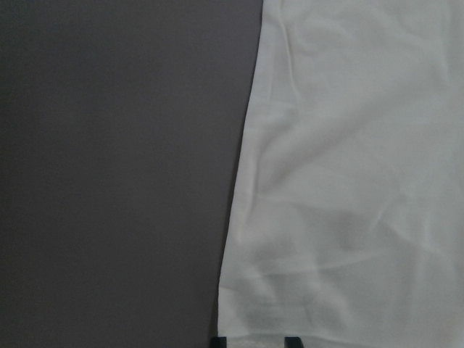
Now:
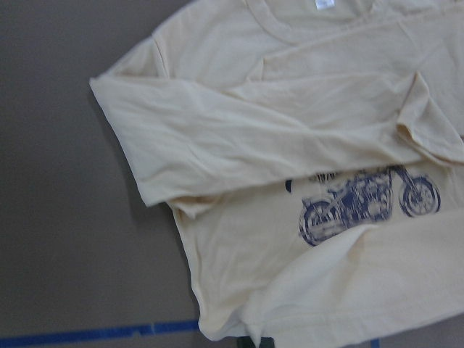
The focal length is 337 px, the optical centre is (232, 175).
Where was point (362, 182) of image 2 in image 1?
out of view
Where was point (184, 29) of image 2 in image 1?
out of view
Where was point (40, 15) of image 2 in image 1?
out of view
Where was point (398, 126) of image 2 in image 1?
out of view
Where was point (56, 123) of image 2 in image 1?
out of view
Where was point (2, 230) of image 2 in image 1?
out of view
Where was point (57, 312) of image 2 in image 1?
out of view
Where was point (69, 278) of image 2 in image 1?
out of view
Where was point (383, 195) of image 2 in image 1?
out of view
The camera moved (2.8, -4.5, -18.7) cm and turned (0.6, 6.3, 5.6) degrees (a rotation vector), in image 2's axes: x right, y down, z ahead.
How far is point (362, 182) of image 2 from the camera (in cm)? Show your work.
In image 1: out of view, so can't triangulate
Depth by eye ≈ 37.8 cm
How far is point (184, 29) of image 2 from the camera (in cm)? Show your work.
In image 1: out of view, so can't triangulate
Depth by eye ≈ 36.6 cm
